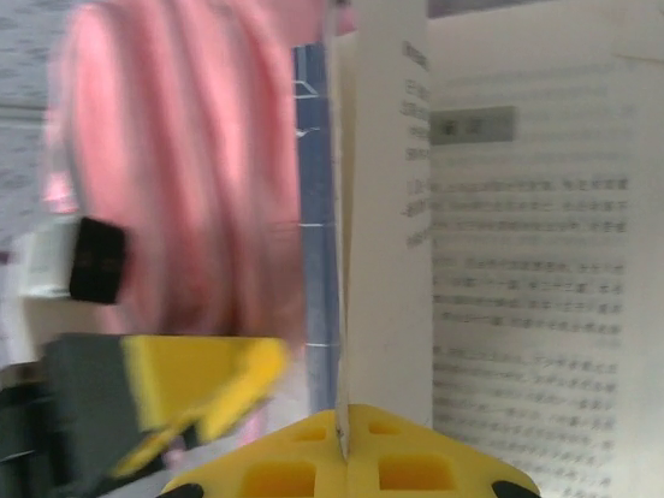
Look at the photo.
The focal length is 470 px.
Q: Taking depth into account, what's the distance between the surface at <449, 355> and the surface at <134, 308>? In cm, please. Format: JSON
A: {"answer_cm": 15.7}
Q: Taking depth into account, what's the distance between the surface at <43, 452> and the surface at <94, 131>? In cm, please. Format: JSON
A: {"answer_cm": 15.9}
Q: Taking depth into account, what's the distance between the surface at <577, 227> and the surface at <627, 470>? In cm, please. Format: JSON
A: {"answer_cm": 8.7}
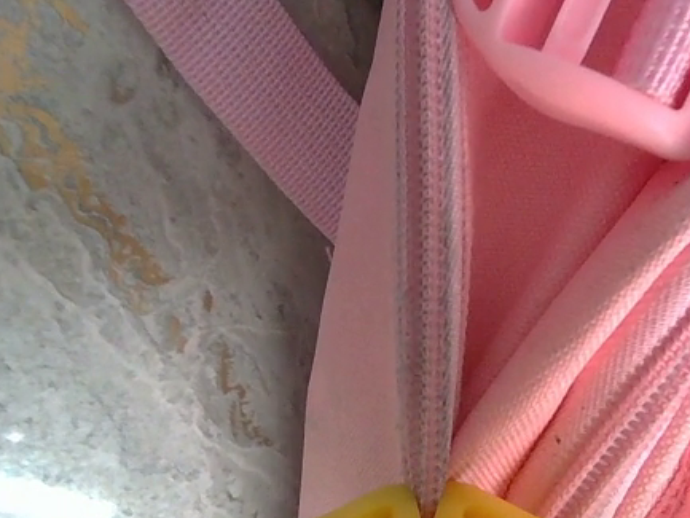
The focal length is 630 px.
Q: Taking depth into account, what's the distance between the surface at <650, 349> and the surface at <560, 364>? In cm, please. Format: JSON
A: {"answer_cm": 1.3}
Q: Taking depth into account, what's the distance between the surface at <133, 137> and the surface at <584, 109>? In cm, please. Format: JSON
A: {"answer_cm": 8.1}
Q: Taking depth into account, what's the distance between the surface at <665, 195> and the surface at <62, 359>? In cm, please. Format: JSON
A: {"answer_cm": 11.0}
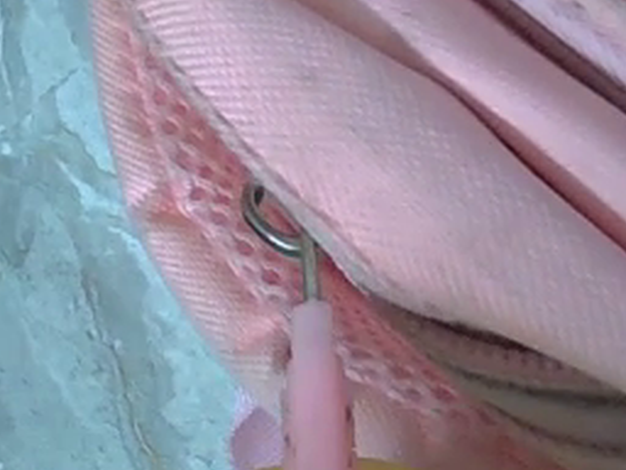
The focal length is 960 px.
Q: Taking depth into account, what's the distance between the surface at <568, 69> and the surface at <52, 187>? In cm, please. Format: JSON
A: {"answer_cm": 16.3}
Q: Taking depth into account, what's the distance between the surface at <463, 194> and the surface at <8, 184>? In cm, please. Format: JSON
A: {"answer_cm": 17.5}
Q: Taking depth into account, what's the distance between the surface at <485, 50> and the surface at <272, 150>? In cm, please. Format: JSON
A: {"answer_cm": 2.7}
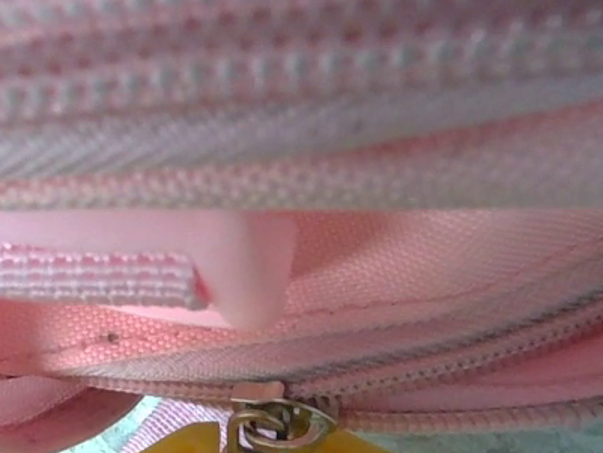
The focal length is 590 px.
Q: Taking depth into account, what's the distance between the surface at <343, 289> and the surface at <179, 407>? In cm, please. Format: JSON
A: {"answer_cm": 5.5}
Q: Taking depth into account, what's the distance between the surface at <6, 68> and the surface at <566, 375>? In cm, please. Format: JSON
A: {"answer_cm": 9.0}
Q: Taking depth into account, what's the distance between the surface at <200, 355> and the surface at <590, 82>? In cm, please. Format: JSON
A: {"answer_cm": 6.0}
